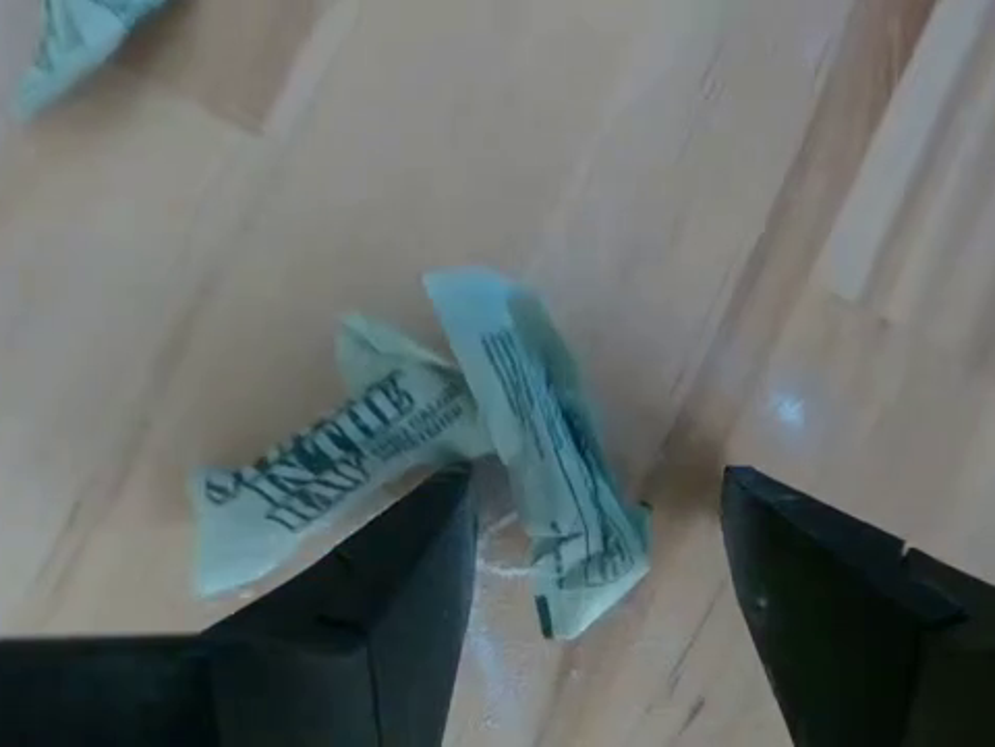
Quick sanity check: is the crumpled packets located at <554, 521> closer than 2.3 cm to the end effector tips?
yes

